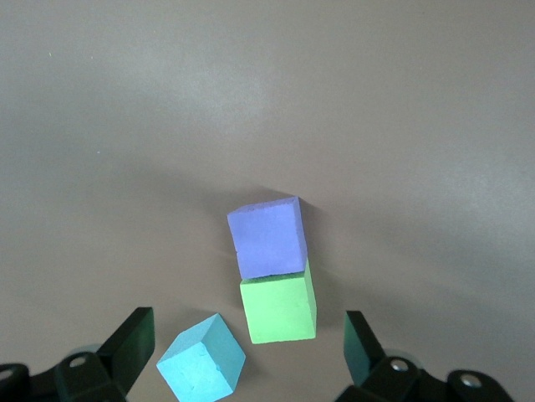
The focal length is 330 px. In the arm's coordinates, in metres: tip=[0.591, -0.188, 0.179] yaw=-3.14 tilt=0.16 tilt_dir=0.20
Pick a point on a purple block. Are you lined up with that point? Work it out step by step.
Purple block: pixel (266, 229)
Spot straight below the gripper: (280, 257)
Gap right in the picture ≈ -0.012 m
Gap up in the picture ≈ 0.025 m
Picture right, in the arm's axes = (cos(yaw), sin(yaw)) = (cos(-3.14), sin(-3.14)) = (-1.000, -0.002)
Picture up, in the arm's axes = (-sin(yaw), cos(yaw)) = (0.002, -1.000)
Move = gap right × picture right + gap up × picture up = -0.012 × (-1.000, -0.002) + 0.025 × (0.002, -1.000) = (0.012, -0.025) m
Goal = tip + move = (0.591, -0.188) + (0.012, -0.025) = (0.603, -0.213) m
Distance to move = √(0.012² + (-0.025)²) = 0.028 m
Lined up (within 0.02 m)? 0.028 ≥ 0.02, so no
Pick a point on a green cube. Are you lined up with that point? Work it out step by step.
Green cube: pixel (279, 301)
Spot straight below the gripper: (280, 257)
Gap right in the picture ≈ -0.001 m
Gap up in the picture ≈ -0.041 m
Picture right, in the arm's axes = (cos(yaw), sin(yaw)) = (cos(-3.14), sin(-3.14)) = (-1.000, -0.002)
Picture up, in the arm's axes = (-sin(yaw), cos(yaw)) = (0.002, -1.000)
Move = gap right × picture right + gap up × picture up = -0.001 × (-1.000, -0.002) + (-0.041) × (0.002, -1.000) = (0.001, 0.041) m
Goal = tip + move = (0.591, -0.188) + (0.001, 0.041) = (0.592, -0.147) m
Distance to move = √(0.001² + 0.041²) = 0.041 m
Lined up (within 0.02 m)? 0.041 ≥ 0.02, so no
